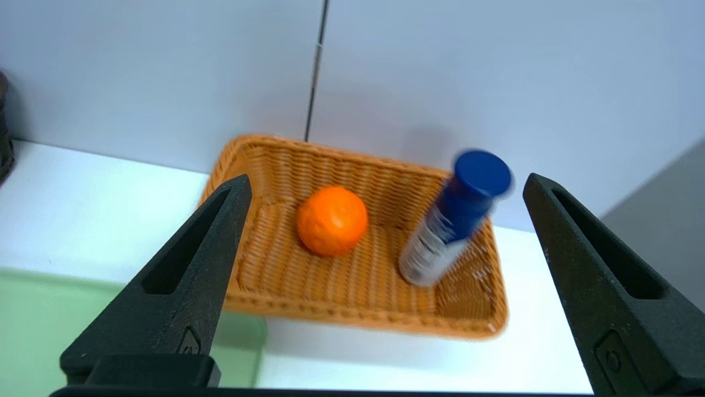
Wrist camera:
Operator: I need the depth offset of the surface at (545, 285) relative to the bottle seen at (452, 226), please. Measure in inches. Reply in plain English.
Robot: It's 6.0 inches deeper.
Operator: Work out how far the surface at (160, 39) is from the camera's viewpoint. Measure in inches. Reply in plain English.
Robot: Looks like 12.6 inches.
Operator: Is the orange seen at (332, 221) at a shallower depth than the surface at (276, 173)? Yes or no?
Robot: yes
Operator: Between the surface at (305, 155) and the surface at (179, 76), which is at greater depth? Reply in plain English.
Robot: The surface at (305, 155), by depth.
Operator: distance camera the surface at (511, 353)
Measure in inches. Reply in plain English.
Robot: The camera is 15.4 inches from the surface at (511, 353).
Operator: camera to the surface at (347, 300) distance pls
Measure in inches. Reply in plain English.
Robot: Approximately 15.0 inches.
